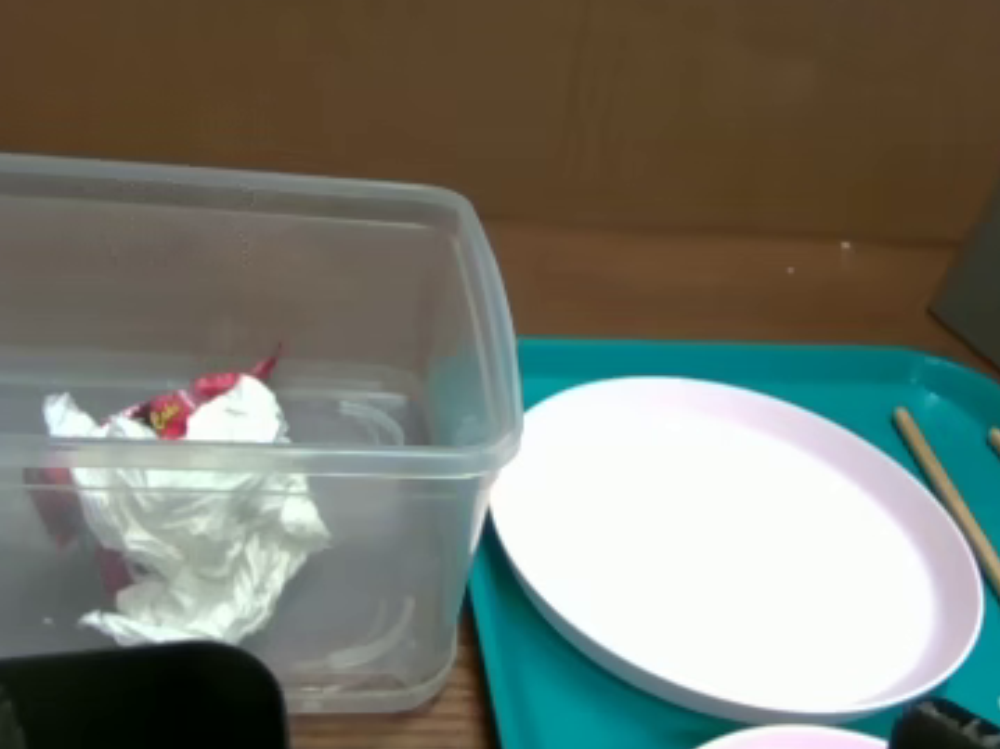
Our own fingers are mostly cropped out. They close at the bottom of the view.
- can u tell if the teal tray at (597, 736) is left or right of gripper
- Confirmed: right.
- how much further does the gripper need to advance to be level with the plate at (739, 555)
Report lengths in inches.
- 8.8 in ahead.
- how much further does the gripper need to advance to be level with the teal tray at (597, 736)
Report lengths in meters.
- 0.141 m in the pointing direction.
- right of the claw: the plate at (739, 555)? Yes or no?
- Yes
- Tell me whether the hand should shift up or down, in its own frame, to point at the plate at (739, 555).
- Move the gripper down.
